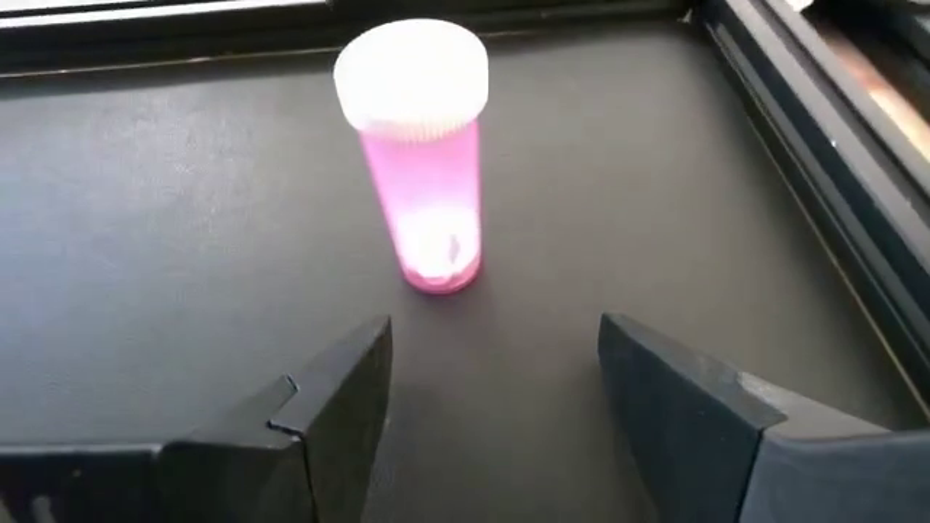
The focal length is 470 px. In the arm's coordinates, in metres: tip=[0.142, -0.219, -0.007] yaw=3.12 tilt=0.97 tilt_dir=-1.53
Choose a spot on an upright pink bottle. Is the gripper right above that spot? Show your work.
Upright pink bottle: pixel (419, 151)
Going straight down, the gripper lands at: (508, 352)
Offset right in the picture: about -0.014 m
Offset up in the picture: about 0.016 m
Picture right, in the arm's axes = (cos(yaw), sin(yaw)) = (cos(3.12), sin(3.12)) = (-1.000, 0.022)
Picture up, in the arm's axes = (-sin(yaw), cos(yaw)) = (-0.022, -1.000)
Move = offset right * picture right + offset up * picture up = -0.014 * (-1.000, 0.022) + 0.016 * (-0.022, -1.000) = (0.014, -0.016) m
Goal = tip + move = (0.142, -0.219) + (0.014, -0.016) = (0.156, -0.235) m
Length of the move = sqrt(0.014^2 + (-0.016)^2) = 0.021 m
Lined up (within 0.02 m)? 0.021 >= 0.02, so no
